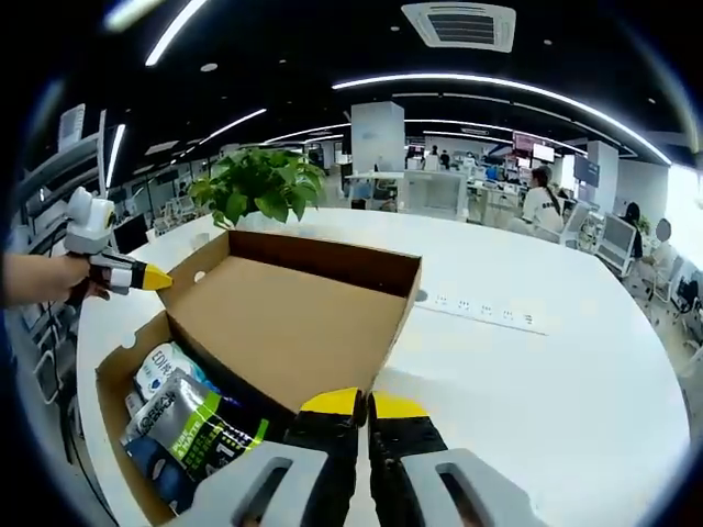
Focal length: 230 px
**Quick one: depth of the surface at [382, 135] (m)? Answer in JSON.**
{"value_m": 4.685}

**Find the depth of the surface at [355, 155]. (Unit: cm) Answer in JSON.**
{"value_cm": 498.7}

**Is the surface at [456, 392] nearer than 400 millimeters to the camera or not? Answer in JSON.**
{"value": true}

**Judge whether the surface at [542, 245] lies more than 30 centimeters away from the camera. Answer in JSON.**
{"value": true}

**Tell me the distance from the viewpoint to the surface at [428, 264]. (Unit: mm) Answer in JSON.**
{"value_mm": 520}

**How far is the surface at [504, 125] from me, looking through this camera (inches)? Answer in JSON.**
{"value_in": 166.4}

